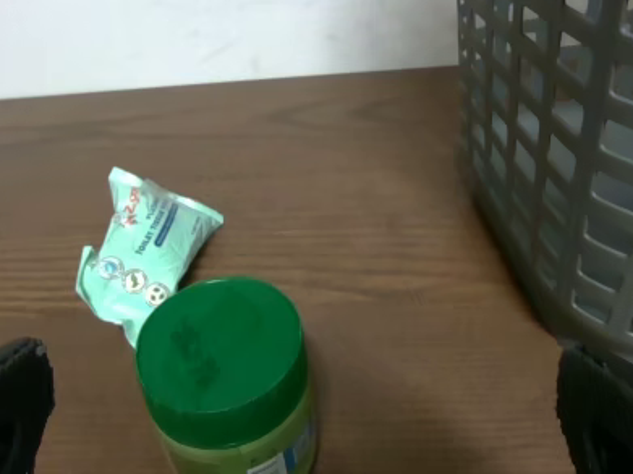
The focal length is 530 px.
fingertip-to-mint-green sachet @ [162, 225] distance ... 259 mm
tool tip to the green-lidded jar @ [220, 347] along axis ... 84 mm
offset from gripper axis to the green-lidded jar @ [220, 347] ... left by 30 mm; down by 74 mm
